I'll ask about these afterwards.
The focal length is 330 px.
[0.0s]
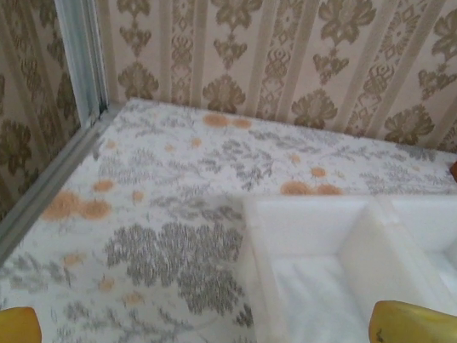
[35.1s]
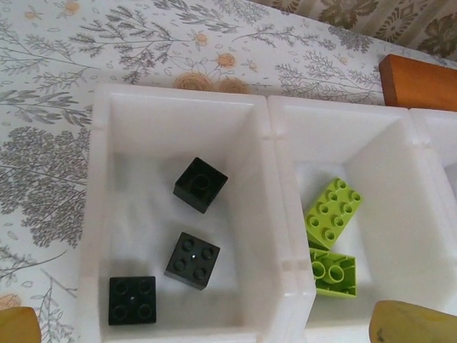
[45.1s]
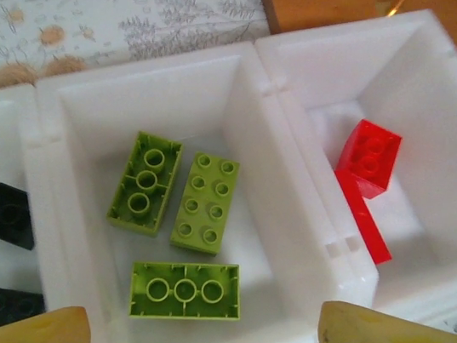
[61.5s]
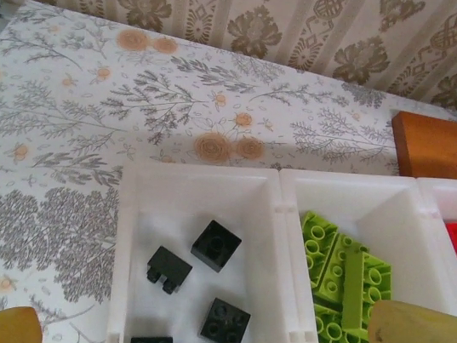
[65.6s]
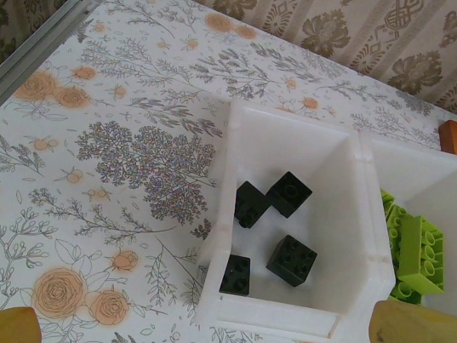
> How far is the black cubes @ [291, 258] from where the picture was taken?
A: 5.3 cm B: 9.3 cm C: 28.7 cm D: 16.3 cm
C
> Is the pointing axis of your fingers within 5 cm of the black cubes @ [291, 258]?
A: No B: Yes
A
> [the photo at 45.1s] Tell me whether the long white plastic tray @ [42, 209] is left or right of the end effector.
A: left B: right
A
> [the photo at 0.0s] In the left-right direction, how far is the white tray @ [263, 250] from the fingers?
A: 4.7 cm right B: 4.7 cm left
A
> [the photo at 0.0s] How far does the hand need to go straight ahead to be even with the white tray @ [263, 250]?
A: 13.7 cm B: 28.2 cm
A
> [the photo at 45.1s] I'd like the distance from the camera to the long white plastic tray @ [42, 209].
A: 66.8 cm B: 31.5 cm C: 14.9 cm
C
